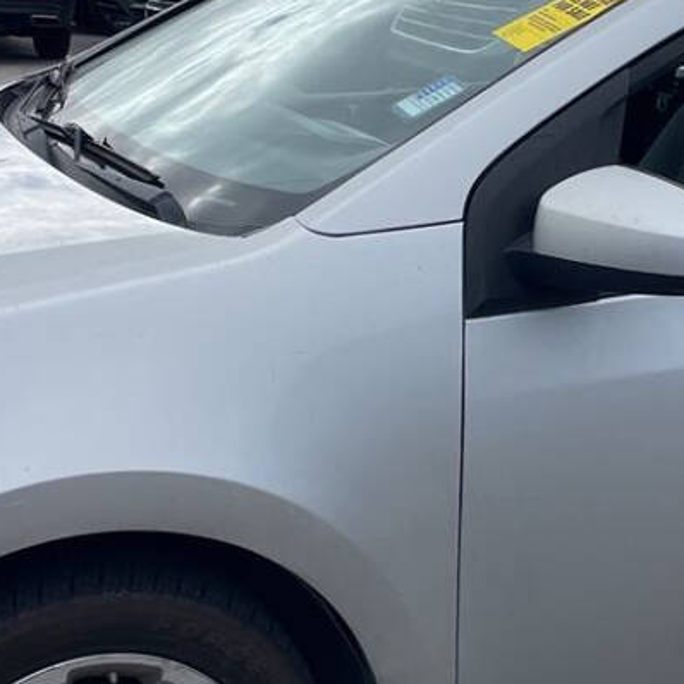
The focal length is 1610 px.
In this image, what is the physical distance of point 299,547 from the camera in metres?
2.13

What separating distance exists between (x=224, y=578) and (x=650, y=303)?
71 cm

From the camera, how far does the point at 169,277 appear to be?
7.06 ft

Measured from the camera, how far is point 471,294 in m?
2.21

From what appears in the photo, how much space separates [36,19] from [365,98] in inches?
431

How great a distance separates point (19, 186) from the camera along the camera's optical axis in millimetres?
2628

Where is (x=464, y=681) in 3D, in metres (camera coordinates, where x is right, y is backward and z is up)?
(0.18, -2.31, -0.49)

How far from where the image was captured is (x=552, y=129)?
7.49 ft

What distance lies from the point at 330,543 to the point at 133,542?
0.26 meters

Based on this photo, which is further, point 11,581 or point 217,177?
point 217,177

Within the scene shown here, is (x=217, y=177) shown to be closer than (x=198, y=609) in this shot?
No

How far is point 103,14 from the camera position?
50.6ft

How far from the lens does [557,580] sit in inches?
90.6

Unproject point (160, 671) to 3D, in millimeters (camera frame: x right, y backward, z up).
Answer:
(-239, -2139, -435)

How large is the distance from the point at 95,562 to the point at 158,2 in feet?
37.3

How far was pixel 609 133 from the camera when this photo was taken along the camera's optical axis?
2.32 meters

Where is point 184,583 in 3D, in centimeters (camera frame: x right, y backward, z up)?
(-21, -212, -32)

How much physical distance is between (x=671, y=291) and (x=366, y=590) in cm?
58

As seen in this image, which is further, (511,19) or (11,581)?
(511,19)

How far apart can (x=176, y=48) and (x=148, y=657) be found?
1.57m

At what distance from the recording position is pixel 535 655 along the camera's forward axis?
2.33 meters
